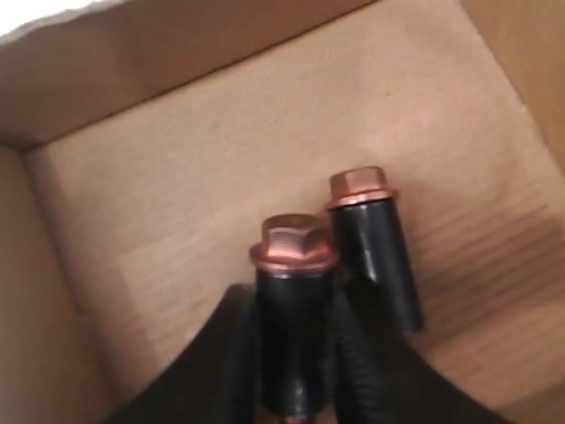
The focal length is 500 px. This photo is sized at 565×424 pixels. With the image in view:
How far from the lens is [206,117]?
0.15 meters

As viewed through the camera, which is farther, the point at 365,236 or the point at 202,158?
the point at 202,158

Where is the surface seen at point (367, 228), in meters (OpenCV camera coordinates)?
(0.020, 0.004, 0.120)

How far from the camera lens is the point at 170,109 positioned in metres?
0.15

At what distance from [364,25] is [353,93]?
22mm

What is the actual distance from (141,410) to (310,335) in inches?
1.63

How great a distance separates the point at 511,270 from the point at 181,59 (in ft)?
0.36

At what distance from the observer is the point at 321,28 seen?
152mm

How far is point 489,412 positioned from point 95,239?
0.364ft

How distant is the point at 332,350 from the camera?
10.6 cm

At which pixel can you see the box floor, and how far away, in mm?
[196, 169], 146 mm

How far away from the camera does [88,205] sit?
5.64 inches

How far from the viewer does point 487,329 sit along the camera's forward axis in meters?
0.14

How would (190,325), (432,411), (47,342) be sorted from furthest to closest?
(190,325), (47,342), (432,411)

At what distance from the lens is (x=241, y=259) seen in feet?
0.47

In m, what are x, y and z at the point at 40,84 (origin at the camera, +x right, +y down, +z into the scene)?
(-0.057, -0.030, 0.117)

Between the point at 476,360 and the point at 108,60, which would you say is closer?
the point at 108,60

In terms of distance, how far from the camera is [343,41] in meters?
0.15
